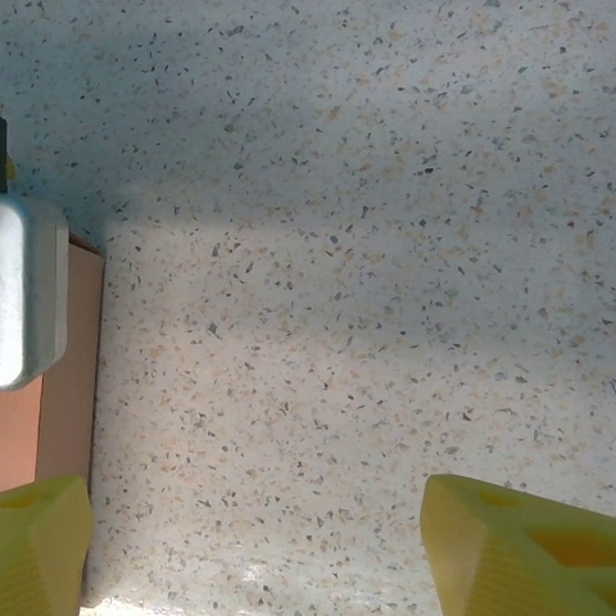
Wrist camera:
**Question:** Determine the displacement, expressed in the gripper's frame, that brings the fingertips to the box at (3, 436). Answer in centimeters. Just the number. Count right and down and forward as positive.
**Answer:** -10.8, 7.3, 10.3

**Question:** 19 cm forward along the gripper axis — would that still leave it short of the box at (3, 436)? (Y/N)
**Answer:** N

